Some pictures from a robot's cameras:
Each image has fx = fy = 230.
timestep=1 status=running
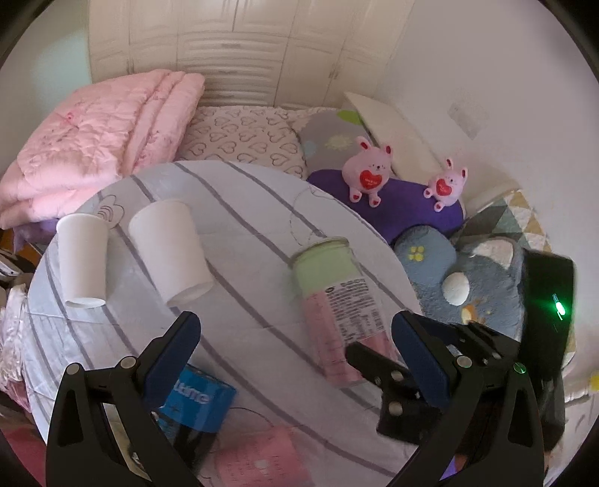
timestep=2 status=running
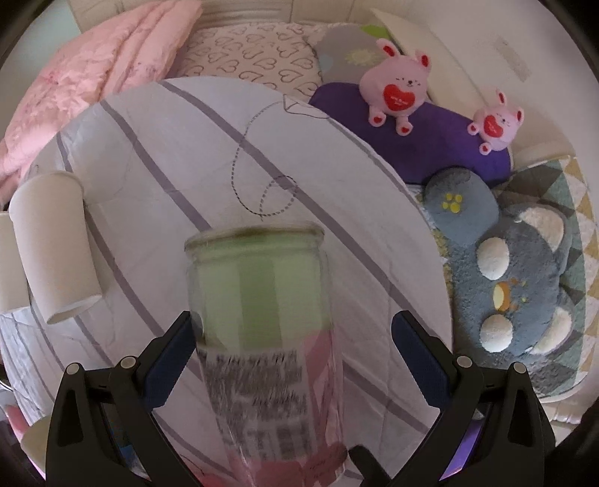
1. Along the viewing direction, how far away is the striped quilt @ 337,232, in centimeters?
14.8 cm.
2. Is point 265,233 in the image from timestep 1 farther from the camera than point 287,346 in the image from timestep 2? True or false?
True.
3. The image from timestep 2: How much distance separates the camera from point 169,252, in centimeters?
13.4 cm.
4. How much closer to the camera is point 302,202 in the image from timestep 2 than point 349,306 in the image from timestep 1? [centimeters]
3.5 cm.
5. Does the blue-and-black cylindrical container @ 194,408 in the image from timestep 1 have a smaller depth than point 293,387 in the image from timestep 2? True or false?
False.
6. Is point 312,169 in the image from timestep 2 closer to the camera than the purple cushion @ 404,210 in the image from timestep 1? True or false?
True.
